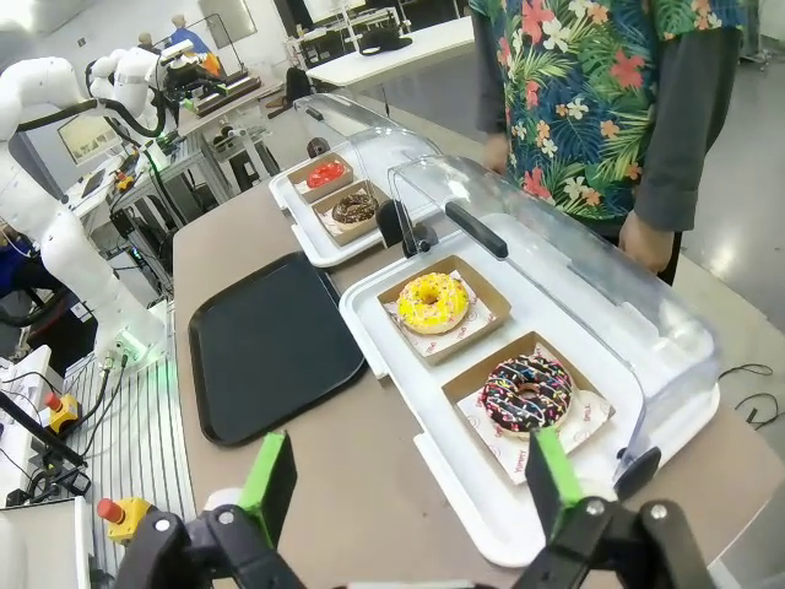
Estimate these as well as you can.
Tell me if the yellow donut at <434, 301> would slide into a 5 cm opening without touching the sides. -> No
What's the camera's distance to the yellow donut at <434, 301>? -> Roughly 58.7 cm
